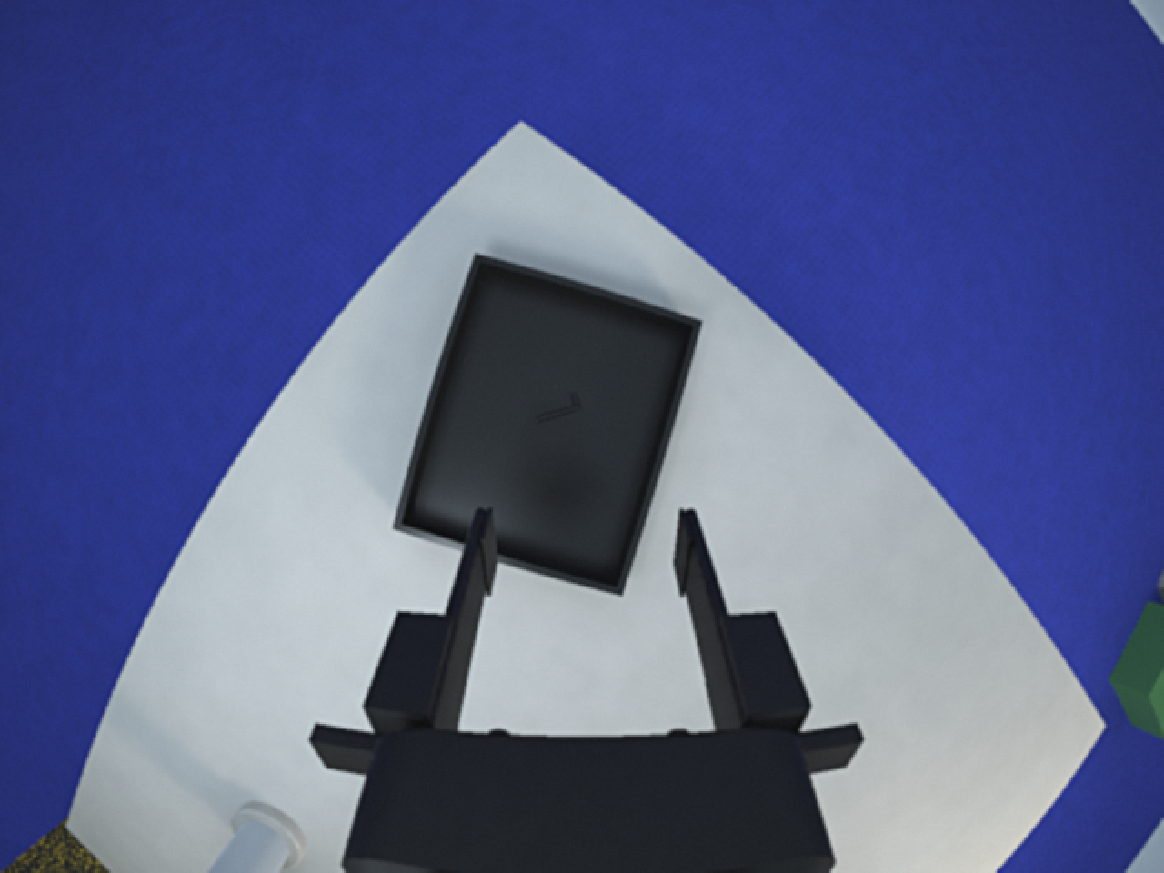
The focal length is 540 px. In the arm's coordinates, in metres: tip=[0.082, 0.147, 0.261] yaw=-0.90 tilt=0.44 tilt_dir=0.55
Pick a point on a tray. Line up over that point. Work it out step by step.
Tray: pixel (559, 464)
Going straight down, the gripper lands at: (565, 477)
Error right in the image ~ -0.006 m
Error up in the image ~ 0.011 m
Image right, in the arm's axes = (cos(yaw), sin(yaw)) = (cos(-0.90), sin(-0.90)) = (0.622, -0.783)
Image up, in the arm's axes = (-sin(yaw), cos(yaw)) = (0.783, 0.622)
Move = error right * image right + error up * image up = -0.006 * (0.622, -0.783) + 0.011 * (0.783, 0.622) = (0.005, 0.012) m
New position = tip + move = (0.082, 0.147) + (0.005, 0.012) = (0.087, 0.159) m
Length of the move = sqrt(0.005**2 + 0.012**2) = 0.013 m
Lined up before moving (within 0.02 m)? 0.013 < 0.02, so yes
